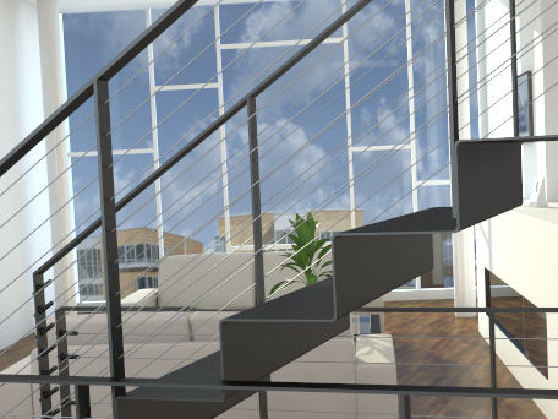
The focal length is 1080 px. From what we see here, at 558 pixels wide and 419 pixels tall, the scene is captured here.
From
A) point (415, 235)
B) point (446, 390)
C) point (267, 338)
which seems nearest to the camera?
point (446, 390)

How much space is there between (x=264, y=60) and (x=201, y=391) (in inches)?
258

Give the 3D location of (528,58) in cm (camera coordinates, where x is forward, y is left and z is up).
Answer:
(655, -149, 90)

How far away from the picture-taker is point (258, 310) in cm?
228

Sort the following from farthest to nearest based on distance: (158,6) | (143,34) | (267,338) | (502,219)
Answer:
1. (158,6)
2. (502,219)
3. (267,338)
4. (143,34)

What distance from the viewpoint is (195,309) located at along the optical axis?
3.28 metres

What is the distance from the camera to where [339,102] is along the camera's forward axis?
8618mm

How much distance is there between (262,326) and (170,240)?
6407 mm

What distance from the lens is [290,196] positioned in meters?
8.68

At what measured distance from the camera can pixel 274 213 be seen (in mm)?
8688

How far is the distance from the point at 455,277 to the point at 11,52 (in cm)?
349

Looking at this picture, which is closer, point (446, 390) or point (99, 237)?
point (446, 390)

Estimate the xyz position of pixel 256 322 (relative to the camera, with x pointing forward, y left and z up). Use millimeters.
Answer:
(2364, 50, -248)

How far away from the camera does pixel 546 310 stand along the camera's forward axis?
9.59ft

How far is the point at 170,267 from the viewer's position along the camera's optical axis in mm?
6986

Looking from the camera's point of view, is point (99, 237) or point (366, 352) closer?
point (366, 352)

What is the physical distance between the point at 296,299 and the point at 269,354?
139 mm

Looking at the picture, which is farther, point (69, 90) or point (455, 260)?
point (69, 90)

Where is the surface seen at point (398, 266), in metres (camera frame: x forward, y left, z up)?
(2.58, -0.28, -0.14)

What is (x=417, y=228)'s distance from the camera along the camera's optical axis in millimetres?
2117

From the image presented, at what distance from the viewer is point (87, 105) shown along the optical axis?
8740 millimetres

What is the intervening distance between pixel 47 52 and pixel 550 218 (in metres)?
4.27

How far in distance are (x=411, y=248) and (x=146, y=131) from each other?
6.21m
